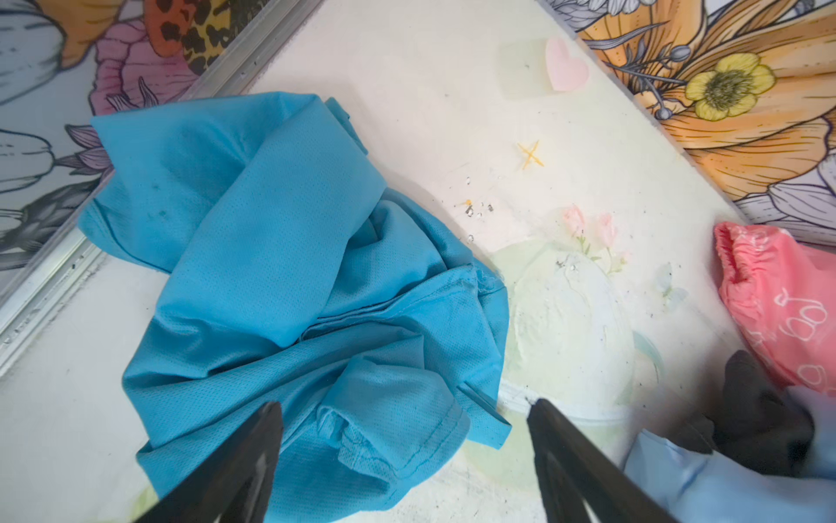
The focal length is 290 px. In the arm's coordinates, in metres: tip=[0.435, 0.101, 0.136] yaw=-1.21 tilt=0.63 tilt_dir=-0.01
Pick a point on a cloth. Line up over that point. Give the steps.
Cloth: at (329, 306)
Where the gripper would land: (373, 367)
Offset right in the picture ≈ -0.025 m
Offset up in the picture ≈ 0.031 m
Picture right, in the arm's axes = (cos(yaw), sin(yaw)) = (cos(-1.21), sin(-1.21)) = (0.353, -0.936)
Picture up, in the arm's axes = (-sin(yaw), cos(yaw)) = (0.936, 0.353)
Move = offset right × picture right + offset up × picture up = -0.025 × (0.353, -0.936) + 0.031 × (0.936, 0.353) = (0.020, 0.034) m
Goal = tip + move = (0.435, 0.101) + (0.020, 0.034) = (0.455, 0.135) m
Distance to move = √(0.020² + 0.034²) = 0.039 m
Already lined up (within 0.02 m)? 0.039 ≥ 0.02, so no
